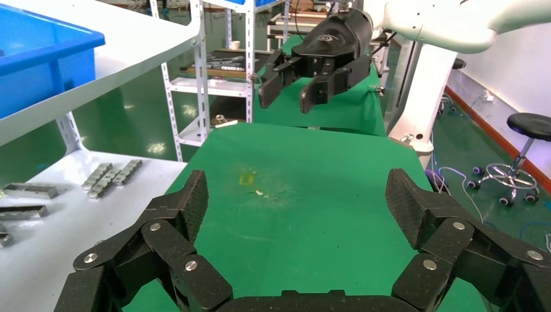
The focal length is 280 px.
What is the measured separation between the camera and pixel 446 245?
0.311ft

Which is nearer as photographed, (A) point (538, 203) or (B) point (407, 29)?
(B) point (407, 29)

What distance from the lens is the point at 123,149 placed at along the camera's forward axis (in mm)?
2236

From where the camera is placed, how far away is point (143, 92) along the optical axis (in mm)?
3213

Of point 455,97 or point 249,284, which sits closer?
point 249,284

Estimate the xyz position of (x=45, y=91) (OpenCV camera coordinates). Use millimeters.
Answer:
(-266, -78, 323)

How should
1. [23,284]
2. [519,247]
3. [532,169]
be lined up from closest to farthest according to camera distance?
[519,247]
[23,284]
[532,169]

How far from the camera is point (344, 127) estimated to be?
1425mm

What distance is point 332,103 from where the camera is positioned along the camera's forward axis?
1.36 meters

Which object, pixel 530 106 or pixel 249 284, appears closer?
pixel 249 284

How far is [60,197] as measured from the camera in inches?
29.06

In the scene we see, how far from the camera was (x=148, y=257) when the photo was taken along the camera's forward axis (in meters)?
0.10

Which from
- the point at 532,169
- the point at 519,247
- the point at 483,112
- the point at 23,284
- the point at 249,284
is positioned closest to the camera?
the point at 519,247

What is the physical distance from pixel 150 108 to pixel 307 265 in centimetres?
283.3

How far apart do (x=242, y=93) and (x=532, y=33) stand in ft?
8.98

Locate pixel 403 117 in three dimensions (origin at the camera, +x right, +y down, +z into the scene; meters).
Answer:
(0.798, -0.264, 1.762)

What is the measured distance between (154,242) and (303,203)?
1.703 feet

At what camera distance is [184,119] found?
8.464 feet

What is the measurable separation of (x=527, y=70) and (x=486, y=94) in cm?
44.1

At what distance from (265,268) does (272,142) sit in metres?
0.42

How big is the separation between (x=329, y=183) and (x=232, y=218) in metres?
0.24

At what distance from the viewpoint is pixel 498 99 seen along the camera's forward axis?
2764mm

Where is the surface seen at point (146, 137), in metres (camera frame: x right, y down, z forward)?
(-1.105, -0.188, 2.400)
